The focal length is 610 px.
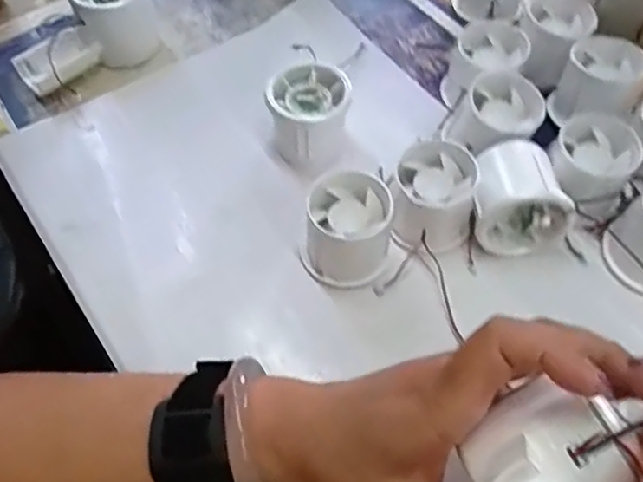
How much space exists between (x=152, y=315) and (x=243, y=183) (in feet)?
0.366

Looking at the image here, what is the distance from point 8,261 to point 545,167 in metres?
0.534

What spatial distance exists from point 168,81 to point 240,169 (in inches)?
4.37

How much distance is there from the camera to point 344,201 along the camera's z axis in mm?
373

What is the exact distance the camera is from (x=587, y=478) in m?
0.225

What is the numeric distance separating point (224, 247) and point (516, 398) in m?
0.218

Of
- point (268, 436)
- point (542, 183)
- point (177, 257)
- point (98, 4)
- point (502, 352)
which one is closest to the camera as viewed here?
point (502, 352)

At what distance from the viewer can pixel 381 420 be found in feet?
0.812

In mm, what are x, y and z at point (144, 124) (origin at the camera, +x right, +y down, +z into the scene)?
(-133, -88, 459)

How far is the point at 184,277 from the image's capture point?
0.393 meters

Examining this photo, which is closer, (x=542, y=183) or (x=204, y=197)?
(x=542, y=183)

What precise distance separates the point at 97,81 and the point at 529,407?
0.397m

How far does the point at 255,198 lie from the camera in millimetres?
422

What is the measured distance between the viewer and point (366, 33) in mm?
513

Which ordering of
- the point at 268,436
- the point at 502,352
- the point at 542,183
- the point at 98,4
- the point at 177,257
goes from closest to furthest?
1. the point at 502,352
2. the point at 268,436
3. the point at 542,183
4. the point at 177,257
5. the point at 98,4

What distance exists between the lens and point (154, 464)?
0.900 feet

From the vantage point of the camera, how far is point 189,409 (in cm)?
28.0

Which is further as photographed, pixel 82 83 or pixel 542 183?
pixel 82 83

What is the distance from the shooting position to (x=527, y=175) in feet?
1.175

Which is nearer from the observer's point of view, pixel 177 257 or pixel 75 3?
pixel 177 257

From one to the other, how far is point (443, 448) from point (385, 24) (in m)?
0.393

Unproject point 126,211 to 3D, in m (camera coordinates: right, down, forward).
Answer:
(-0.131, -0.020, 0.412)

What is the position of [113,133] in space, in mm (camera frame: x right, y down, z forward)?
(-156, -80, 457)
